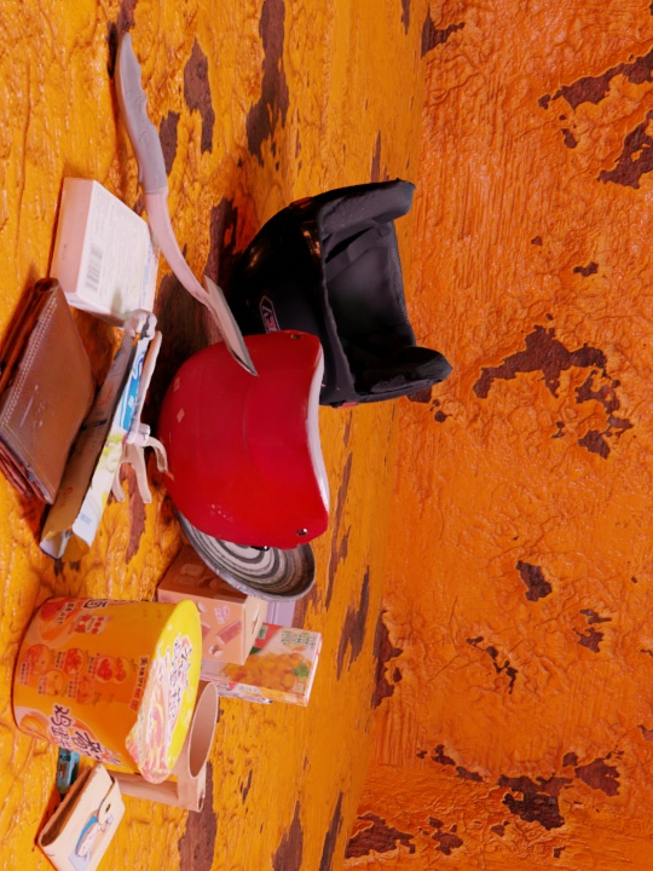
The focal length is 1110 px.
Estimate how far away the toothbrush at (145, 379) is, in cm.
93.3
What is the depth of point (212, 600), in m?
1.117
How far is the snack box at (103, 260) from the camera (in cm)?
84.6
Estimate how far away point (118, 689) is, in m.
0.788
